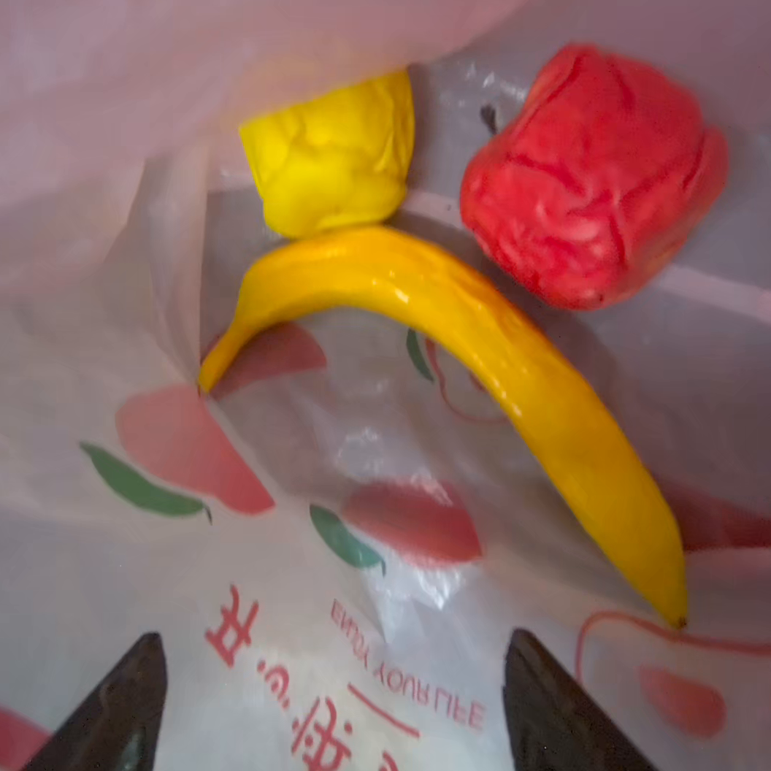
Estimate depth: the yellow banana. (Unit: inches) Return JSON.
=> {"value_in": 7}
How far back from the lens is the red ball at column 591, row 179? (Unit: inches) Return JSON.
=> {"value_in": 5}
Depth to the yellow ball at column 334, row 157, please. (Unit: inches) Return JSON.
=> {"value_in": 7}
Would a 1 inch slot accommodate the yellow ball at column 334, row 157 widthwise? Return JSON.
=> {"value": false}
